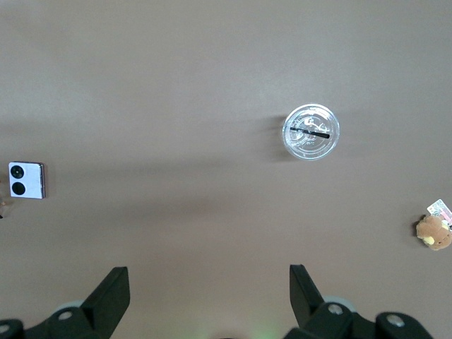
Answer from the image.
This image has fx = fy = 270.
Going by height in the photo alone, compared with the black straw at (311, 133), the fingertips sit lower.
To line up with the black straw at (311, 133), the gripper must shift right.
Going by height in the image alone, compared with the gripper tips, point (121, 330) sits lower.
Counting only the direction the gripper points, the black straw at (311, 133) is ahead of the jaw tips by 32.1 cm.
